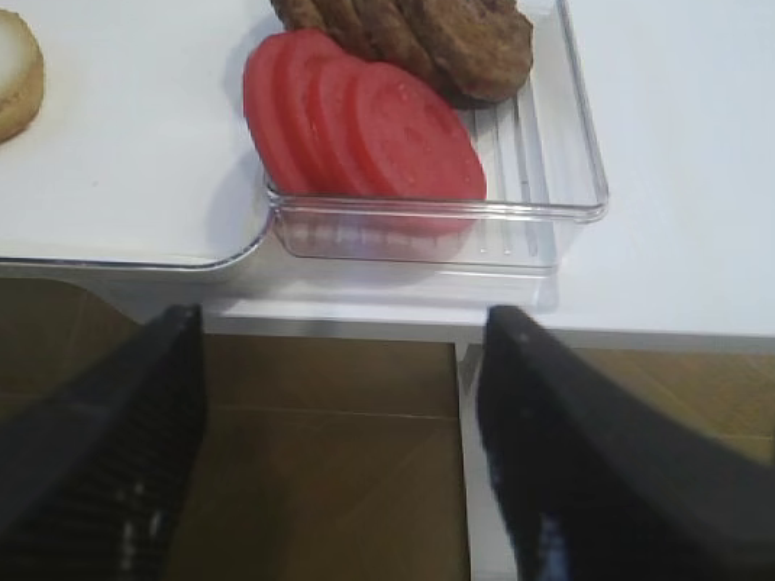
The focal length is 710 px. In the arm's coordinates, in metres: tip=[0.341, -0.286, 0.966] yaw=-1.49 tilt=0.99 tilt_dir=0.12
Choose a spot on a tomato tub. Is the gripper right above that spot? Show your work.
Tomato tub: at (559, 103)
Going straight down, the gripper lands at: (363, 533)
Offset right in the image ≈ 0.104 m
Offset up in the image ≈ 0.206 m
Image right, in the arm's axes = (cos(yaw), sin(yaw)) = (cos(-1.49), sin(-1.49)) = (0.081, -0.997)
Image up, in the arm's axes = (-sin(yaw), cos(yaw)) = (0.997, 0.081)
Move = offset right * image right + offset up * image up = 0.104 * (0.081, -0.997) + 0.206 * (0.997, 0.081) = (0.214, -0.087) m
New position = tip + move = (0.341, -0.286) + (0.214, -0.087) = (0.555, -0.373) m
Distance to move = sqrt(0.214^2 + (-0.087)^2) = 0.231 m
Lined up (within 0.02 m)? 0.231 >= 0.02, so no
